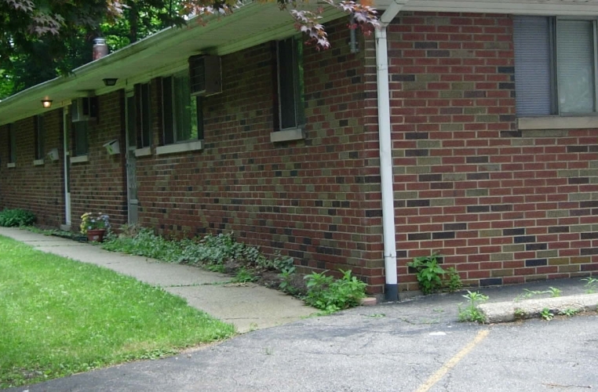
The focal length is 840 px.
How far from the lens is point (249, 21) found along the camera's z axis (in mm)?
9555

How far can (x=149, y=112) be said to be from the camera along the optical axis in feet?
46.6

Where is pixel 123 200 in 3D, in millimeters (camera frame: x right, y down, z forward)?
(-3204, 79, 15359)

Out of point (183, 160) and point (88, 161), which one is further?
point (88, 161)

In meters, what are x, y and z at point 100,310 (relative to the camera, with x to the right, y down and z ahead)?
(-1.90, 1.10, 8.05)

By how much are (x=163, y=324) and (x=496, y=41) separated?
178 inches

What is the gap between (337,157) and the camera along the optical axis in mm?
8922

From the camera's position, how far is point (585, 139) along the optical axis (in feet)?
29.9

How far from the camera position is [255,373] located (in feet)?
19.5

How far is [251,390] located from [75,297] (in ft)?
12.5

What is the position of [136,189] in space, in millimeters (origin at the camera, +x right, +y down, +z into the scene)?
(-2891, -118, 14930)

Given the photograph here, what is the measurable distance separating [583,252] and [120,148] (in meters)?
9.03

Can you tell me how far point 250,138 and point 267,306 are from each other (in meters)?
3.12

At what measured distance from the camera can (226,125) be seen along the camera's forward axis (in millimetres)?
11461

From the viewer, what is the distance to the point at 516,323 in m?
7.05

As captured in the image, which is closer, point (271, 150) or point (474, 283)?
point (474, 283)

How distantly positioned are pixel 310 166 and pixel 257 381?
4086 millimetres

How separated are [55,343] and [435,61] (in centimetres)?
462

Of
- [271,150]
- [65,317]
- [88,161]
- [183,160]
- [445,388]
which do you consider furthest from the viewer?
[88,161]

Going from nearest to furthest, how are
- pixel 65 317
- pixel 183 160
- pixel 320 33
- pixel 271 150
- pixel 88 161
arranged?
1. pixel 320 33
2. pixel 65 317
3. pixel 271 150
4. pixel 183 160
5. pixel 88 161

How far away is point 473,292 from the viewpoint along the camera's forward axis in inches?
326

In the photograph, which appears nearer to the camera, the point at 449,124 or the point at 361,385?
the point at 361,385

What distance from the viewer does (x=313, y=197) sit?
9.45 meters
